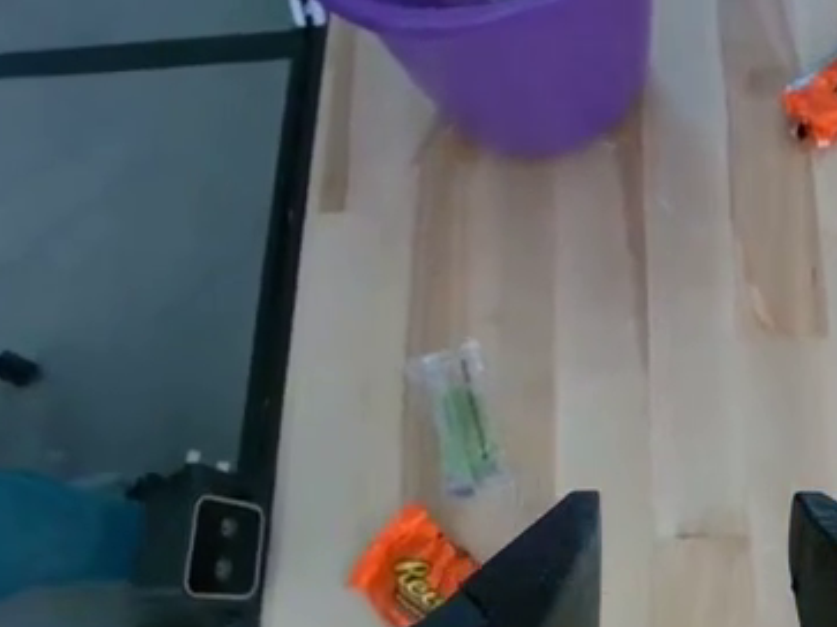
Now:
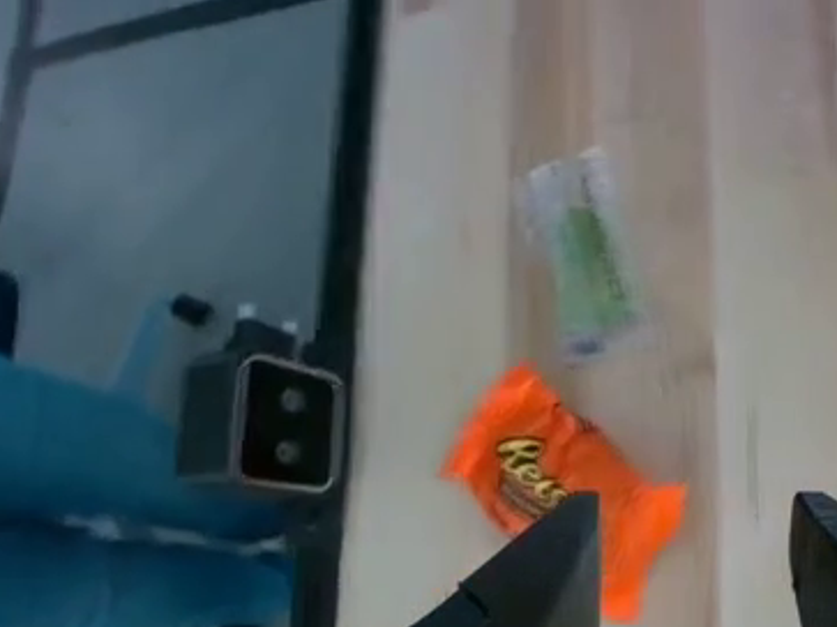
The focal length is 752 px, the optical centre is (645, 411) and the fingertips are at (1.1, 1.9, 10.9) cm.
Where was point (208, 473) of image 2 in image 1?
[164, 589]
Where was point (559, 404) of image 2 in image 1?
[441, 535]
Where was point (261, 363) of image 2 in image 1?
[210, 501]
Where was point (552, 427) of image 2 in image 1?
[436, 553]
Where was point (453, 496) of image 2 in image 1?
[353, 603]
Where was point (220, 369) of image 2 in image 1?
[174, 503]
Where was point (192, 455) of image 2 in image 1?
[150, 574]
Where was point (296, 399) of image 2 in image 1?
[231, 527]
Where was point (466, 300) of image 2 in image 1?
[368, 449]
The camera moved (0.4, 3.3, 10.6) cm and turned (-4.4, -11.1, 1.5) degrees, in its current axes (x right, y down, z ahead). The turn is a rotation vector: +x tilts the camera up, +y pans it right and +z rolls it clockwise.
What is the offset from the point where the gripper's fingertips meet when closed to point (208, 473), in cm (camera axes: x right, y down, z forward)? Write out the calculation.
In image 1: (164, 589)
Lens distortion: small
With the camera's turn undone = (164, 589) rotated by (4.4, 11.1, -1.5) degrees = (357, 525)
Disparity in x = 357 − 208 = 149 px
Pixels from centre = 357 − 645 = -288 px
Depth = (focal length × move right − pixels from centre × move ahead) ÷ disparity = (752 × 0.4 − (-288) × 10.6) ÷ 149 = (300.8 − (-3052.8)) ÷ 149 = 3353.6 ÷ 149 = 22.5 cm
Right of the camera = (x − centre x) × depth ÷ focal length = (208 − 645) × 22.5 ÷ 752 = -13.1 cm
Down from the camera = (y − centre y) × depth ÷ focal length = (473 − 411) × 22.5 ÷ 752 = 1.9 cm
Offset = (right, down, depth) − fingertips = (-13.1, 1.9, 22.5) − (1.1, 1.9, 10.9) = (-14.2, 0.0, 11.6) cm
Between the fingers? no
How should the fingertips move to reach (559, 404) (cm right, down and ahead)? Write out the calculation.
In image 1: (441, 535)
Lens distortion: small
With the camera's turn undone = (441, 535) rotated by (4.4, 11.1, -1.5) degrees = (595, 476)
Disparity in y = 476 − 404 = 72 px
Pixels from centre = 476 − 411 = 65 px
Depth = (focal length × move down − pixels from centre × move ahead) ÷ disparity = (752 × 3.3 − 65 × 10.6) ÷ 72 = (2481.6 − 689) ÷ 72 = 1792.6 ÷ 72 = 24.9 cm
Right of the camera = (x − centre x) × depth ÷ focal length = (559 − 645) × 24.9 ÷ 752 = -2.8 cm
Down from the camera = (y − centre y) × depth ÷ focal length = (404 − 411) × 24.9 ÷ 752 = -0.2 cm
Offset = (right, down, depth) − fingertips = (-2.8, -0.2, 24.9) − (1.1, 1.9, 10.9) = (-3.9, -2.1, 14.0) cm
Between the fingers? no
